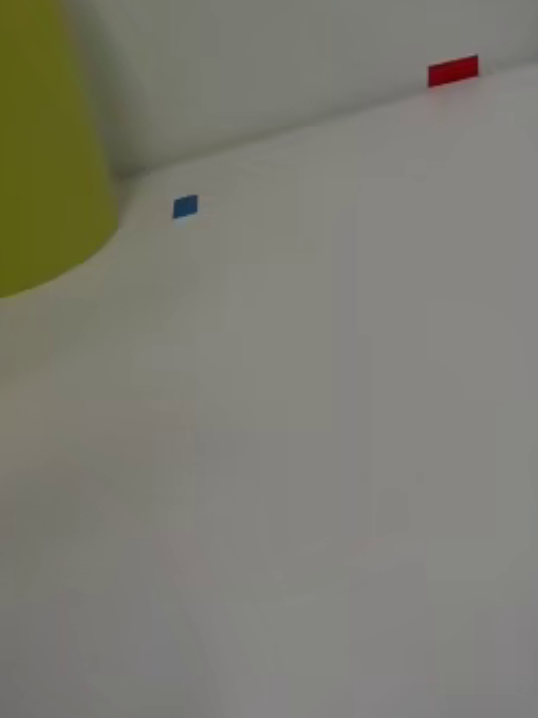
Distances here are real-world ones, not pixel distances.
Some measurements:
Measure how far pixel 256,455 and pixel 144,419 are from each other. No need to be exact.
7 centimetres.

How distant is pixel 468,639 from pixel 502,292? No need to be exact.
20 centimetres.

Say the depth of pixel 84,457. No need to be exact.
40 centimetres.

